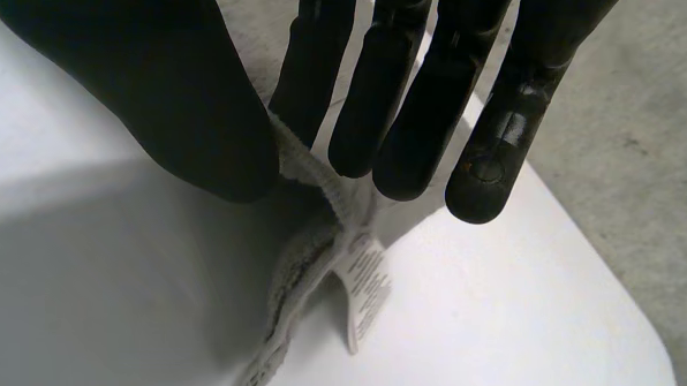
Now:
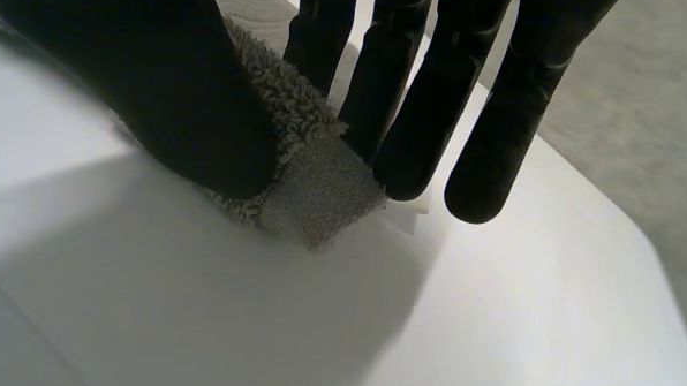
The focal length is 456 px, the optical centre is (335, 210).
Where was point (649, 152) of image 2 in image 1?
[670, 265]
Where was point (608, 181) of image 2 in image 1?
[627, 281]
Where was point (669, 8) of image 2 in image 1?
out of view
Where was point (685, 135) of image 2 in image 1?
out of view
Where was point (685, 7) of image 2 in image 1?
out of view
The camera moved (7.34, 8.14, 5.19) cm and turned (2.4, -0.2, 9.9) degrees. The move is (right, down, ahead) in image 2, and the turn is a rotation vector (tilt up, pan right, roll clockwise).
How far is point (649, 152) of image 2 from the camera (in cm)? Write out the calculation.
In image 1: (670, 265)
Lens distortion: small
Corrected for the turn = (670, 265) rotated by (-2.4, 0.2, -9.9) degrees = (680, 225)
Shift in y = 225 - 152 = 73 px
Pixels from centre = 225 - 210 = 15 px
Depth = (focal length * move down - pixels from centre * move ahead) / shift = (456 * 8.14 - 15 * 5.19) / 73 = (3711.84 - 77.85) / 73 = 3633.99 / 73 = 49.8 cm
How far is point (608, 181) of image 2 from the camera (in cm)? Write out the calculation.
In image 1: (627, 281)
Lens distortion: small
Corrected for the turn = (627, 281) rotated by (-2.4, 0.2, -9.9) degrees = (640, 249)
Shift in y = 249 - 181 = 68 px
Pixels from centre = 249 - 210 = 39 px
Depth = (focal length * move down - pixels from centre * move ahead) / shift = (456 * 8.14 - 39 * 5.19) / 68 = (3711.84 - 202.41) / 68 = 3509.43 / 68 = 51.6 cm
